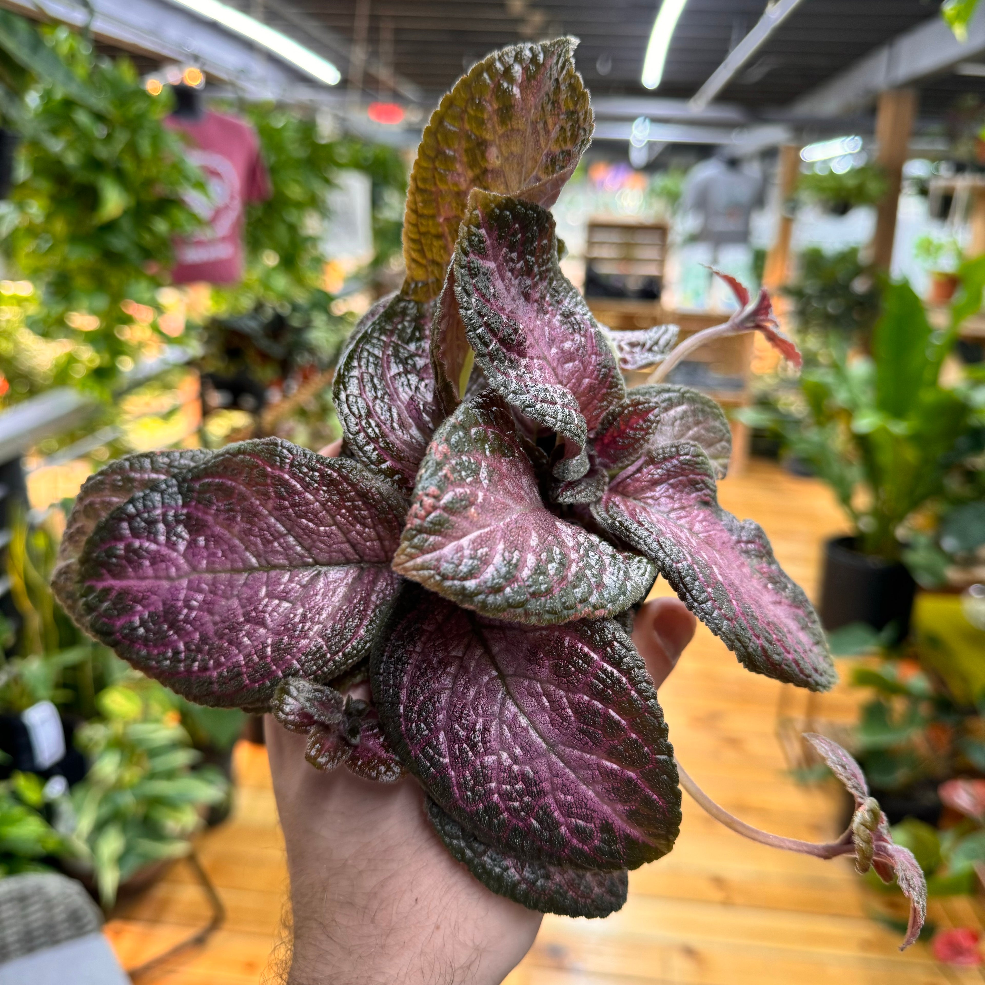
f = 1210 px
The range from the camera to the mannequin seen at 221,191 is 3.68 metres.
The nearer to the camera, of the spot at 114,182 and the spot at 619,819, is the spot at 619,819.
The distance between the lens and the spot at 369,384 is 1.77 metres.
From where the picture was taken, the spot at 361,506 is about 1.75 metres away.
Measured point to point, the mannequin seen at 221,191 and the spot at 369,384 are 2.15 metres apart.
